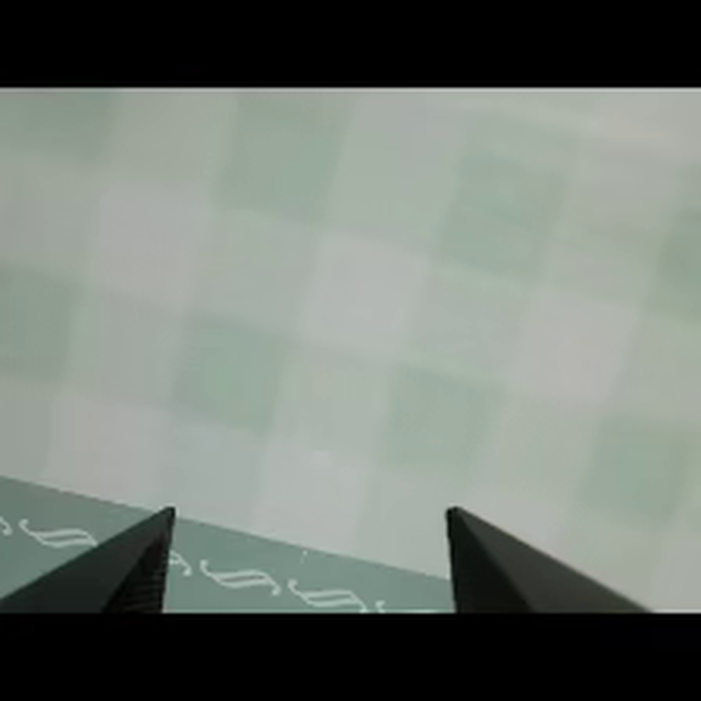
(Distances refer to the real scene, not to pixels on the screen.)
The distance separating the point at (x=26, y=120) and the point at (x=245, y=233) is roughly 8.3 centimeters.
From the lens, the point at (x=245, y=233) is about 25.6 centimeters away.
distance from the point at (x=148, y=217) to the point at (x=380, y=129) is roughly 8.7 centimeters
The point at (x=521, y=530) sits 27.8 centimeters from the camera.
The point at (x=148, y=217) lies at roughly 25.5 centimeters from the camera.
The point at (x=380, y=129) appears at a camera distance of 25.0 centimeters.
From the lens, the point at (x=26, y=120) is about 24.8 centimeters away.
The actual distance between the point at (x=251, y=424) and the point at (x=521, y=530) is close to 11.2 centimeters.
